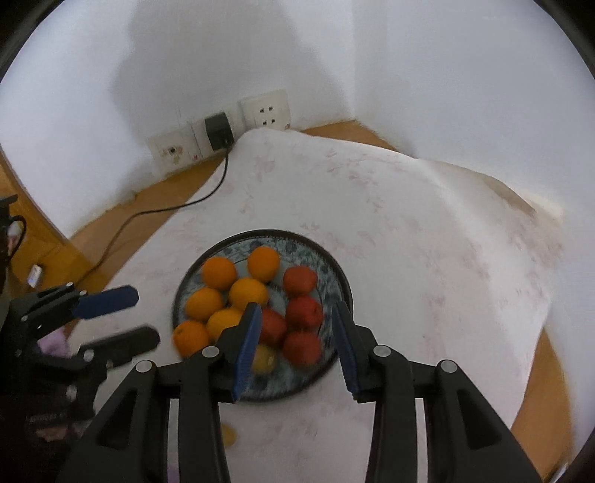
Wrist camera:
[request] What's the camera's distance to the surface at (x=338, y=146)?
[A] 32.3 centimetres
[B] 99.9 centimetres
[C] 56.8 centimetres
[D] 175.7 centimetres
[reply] A
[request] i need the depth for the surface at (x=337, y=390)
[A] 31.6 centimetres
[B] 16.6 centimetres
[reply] B
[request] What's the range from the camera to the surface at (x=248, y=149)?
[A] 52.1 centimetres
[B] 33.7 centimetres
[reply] B
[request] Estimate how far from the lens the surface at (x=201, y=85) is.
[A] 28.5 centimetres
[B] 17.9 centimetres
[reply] A
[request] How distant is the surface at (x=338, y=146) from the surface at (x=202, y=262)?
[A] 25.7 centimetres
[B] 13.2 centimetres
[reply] A
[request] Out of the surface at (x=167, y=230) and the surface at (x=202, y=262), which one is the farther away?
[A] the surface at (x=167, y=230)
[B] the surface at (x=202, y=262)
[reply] A
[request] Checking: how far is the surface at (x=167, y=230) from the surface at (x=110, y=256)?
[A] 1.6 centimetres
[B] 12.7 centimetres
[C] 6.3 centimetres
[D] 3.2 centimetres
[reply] B
